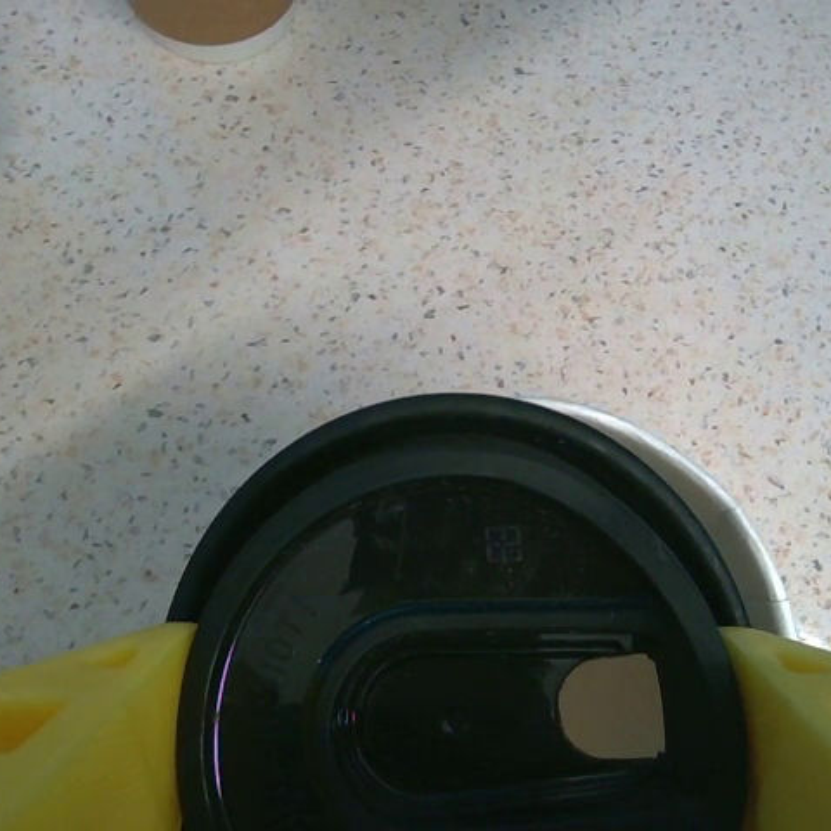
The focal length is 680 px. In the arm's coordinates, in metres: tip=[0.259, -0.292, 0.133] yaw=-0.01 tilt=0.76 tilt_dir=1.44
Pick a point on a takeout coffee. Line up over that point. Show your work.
Takeout coffee: pixel (463, 520)
Spot straight below the gripper: (454, 662)
Error right in the image ~ 0.000 m
Error up in the image ~ 0.018 m
Image right, in the arm's axes = (cos(yaw), sin(yaw)) = (cos(-0.01), sin(-0.01)) = (1.000, -0.010)
Image up, in the arm's axes = (-sin(yaw), cos(yaw)) = (0.010, 1.000)
Move = error right * image right + error up * image up = 0.000 * (1.000, -0.010) + 0.018 * (0.010, 1.000) = (0.000, 0.018) m
New position = tip + move = (0.259, -0.292) + (0.000, 0.018) = (0.259, -0.274) m
Distance to move = sqrt(0.000**2 + 0.018**2) = 0.018 m
Lined up before moving (within 0.02 m)? 0.018 < 0.02, so yes
